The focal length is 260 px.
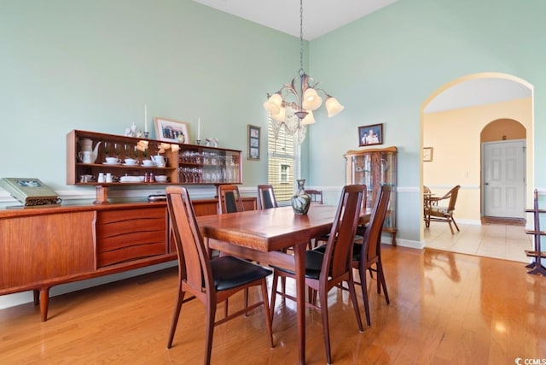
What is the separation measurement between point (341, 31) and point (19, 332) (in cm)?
584

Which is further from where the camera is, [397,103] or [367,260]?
[397,103]

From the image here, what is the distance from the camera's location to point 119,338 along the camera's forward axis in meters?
1.79

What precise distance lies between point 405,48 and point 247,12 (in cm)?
258

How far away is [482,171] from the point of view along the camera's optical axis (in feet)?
22.6

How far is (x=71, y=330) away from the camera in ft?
6.26

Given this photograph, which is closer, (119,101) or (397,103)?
(119,101)

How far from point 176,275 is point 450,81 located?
14.9 ft

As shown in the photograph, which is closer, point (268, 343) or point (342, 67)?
point (268, 343)

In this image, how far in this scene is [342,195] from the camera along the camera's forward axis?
1.56 meters

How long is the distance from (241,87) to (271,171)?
149cm

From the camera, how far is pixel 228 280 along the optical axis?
1547 mm

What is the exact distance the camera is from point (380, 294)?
2400 millimetres

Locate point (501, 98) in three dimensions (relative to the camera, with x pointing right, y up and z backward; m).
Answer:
(5.22, 1.91, -5.99)

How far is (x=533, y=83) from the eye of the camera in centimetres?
315

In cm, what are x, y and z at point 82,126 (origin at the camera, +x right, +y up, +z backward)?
(-196, 58, -269)

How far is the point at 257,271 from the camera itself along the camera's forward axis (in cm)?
169

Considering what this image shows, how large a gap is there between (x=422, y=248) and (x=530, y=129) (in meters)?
4.46

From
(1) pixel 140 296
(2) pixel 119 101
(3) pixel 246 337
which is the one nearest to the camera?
(3) pixel 246 337

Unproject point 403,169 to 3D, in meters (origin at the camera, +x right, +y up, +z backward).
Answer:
(2.08, 0.21, -4.20)

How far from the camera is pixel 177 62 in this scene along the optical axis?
343cm

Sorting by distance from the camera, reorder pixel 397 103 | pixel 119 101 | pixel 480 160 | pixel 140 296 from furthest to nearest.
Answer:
1. pixel 480 160
2. pixel 397 103
3. pixel 119 101
4. pixel 140 296

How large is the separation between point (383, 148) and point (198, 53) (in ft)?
10.5
